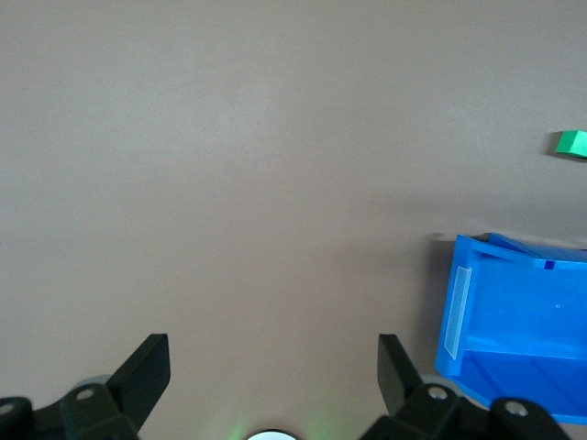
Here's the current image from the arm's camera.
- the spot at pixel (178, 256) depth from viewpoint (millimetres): 645
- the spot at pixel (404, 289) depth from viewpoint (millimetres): 636
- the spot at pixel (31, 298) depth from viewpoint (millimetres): 676
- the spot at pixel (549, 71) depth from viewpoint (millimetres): 556
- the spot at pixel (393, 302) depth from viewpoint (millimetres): 642
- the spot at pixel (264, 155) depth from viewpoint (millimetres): 603
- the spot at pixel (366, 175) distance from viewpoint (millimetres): 601
